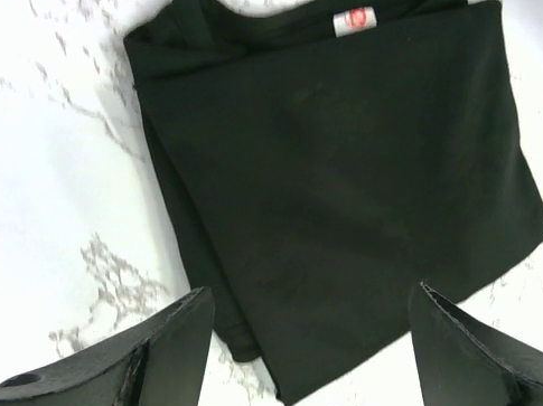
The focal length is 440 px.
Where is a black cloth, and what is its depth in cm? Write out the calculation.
Location: (342, 171)
Edges: (307, 2), (386, 344)
Span in the image = √((386 − 307)² + (344 − 2)²) = 351 px
Physical span ≈ 20.8 cm
Depth = focal length × physical span / span in the image = 440 × 20.8 / 351 = 26.1 cm
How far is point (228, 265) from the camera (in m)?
0.23
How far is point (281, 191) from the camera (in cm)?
23.5
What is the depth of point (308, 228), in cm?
24.2
